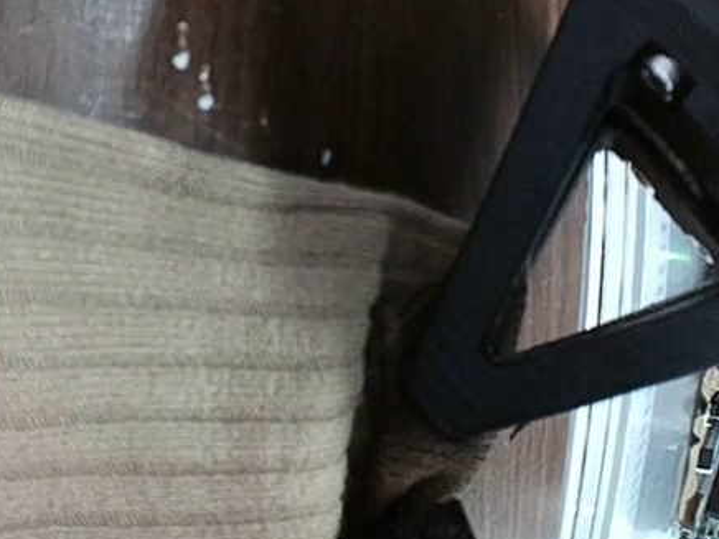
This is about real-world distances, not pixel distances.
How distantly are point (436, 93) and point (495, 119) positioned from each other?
0.081 feet

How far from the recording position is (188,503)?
0.070 m

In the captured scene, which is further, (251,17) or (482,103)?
(482,103)

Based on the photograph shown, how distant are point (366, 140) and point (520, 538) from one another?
5.47 inches

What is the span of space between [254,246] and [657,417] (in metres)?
0.310

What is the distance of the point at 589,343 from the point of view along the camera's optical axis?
7.8cm

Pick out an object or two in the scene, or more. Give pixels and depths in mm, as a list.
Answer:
- tan sock (108,371): 61 mm

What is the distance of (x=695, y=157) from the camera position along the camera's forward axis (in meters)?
0.070

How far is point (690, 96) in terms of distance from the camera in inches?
2.57

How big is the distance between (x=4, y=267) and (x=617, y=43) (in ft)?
0.264

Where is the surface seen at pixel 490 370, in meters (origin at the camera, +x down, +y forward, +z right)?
(0.016, 0.086, 0.021)

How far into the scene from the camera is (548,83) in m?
0.074

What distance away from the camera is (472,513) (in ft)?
0.430

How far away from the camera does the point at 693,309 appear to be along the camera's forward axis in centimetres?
6.8

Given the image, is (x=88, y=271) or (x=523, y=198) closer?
(x=88, y=271)

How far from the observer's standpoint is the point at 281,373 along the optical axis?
80mm

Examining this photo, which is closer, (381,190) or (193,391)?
(193,391)

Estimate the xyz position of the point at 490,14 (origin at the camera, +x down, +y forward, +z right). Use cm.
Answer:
(-5.8, 11.5, 2.9)
